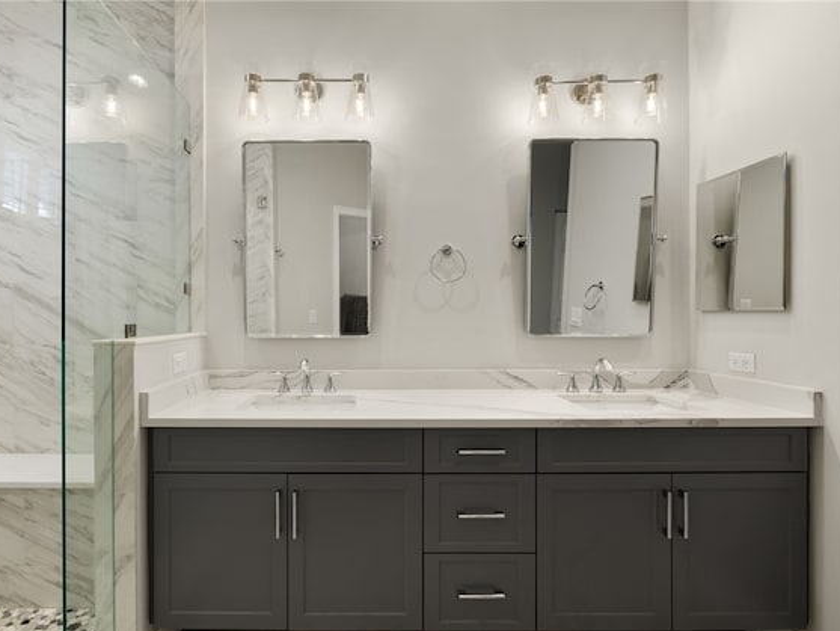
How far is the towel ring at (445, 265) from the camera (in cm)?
253.5
